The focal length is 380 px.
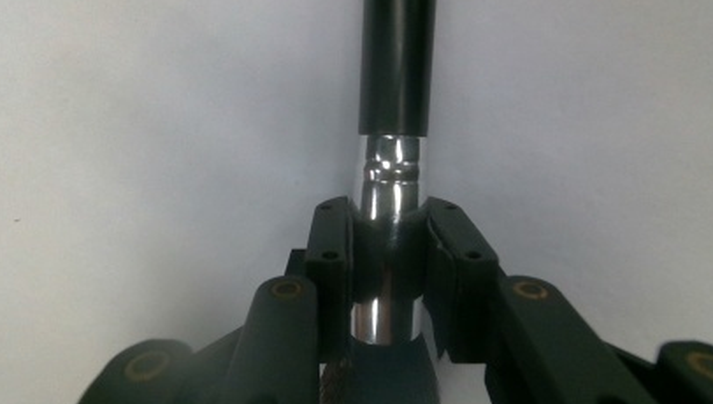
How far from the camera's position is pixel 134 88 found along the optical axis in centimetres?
10.4

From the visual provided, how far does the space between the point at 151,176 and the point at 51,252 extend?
0.042 m

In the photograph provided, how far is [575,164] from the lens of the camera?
0.345ft

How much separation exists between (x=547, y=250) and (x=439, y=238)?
51mm

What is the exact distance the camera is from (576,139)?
10.4cm

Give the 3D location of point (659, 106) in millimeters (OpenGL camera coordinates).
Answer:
(79, 25, -101)

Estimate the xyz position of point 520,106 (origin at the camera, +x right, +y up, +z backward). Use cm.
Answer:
(4.4, 2.5, -10.2)

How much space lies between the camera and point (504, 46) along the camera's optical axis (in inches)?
3.89

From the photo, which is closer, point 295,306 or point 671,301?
point 295,306

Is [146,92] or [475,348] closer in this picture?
[475,348]

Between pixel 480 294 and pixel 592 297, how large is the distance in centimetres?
6.6

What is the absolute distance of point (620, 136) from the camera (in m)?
0.103

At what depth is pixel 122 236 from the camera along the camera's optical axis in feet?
0.374

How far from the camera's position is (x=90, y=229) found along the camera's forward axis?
114 millimetres

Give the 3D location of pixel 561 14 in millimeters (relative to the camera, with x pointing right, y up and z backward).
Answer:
(51, 47, -97)

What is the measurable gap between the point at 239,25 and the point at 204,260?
68mm

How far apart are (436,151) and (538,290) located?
0.162 ft

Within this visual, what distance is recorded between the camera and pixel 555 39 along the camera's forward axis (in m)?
0.098

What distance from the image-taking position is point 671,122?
10.2 cm

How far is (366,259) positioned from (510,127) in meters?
0.056
